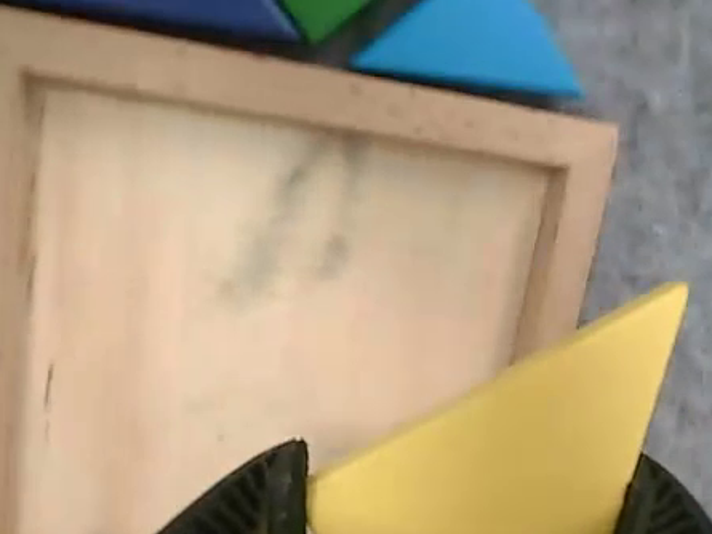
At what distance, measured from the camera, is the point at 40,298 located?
14.3cm

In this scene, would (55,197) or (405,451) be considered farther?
(55,197)

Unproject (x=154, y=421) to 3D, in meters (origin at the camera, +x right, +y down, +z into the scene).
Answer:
(-0.043, 0.033, 0.156)

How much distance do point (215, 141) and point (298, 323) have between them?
0.042m

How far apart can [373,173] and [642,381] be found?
0.068m

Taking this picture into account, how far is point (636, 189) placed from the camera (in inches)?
6.44

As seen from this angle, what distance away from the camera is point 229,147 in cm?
14.0

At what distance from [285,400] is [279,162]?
2.09 inches

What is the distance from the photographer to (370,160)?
0.146 metres

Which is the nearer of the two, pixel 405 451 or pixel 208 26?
pixel 405 451

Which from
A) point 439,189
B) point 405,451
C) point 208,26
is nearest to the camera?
point 405,451

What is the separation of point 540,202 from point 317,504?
82 millimetres

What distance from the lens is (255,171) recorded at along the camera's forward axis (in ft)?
0.468

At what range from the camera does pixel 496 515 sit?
0.110 m

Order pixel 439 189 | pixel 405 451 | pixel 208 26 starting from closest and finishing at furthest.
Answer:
pixel 405 451, pixel 208 26, pixel 439 189

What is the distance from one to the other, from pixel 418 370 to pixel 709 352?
0.080 m

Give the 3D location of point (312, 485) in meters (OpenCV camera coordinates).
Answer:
(-0.007, 0.034, 0.111)

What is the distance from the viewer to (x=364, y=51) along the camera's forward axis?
0.451 ft

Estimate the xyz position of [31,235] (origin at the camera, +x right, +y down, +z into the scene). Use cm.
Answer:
(-6.1, -0.6, 13.9)

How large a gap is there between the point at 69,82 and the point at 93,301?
4.2 cm

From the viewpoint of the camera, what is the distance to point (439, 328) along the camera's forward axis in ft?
0.533

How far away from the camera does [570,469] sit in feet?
0.353

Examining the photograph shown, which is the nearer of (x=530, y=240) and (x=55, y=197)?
(x=55, y=197)
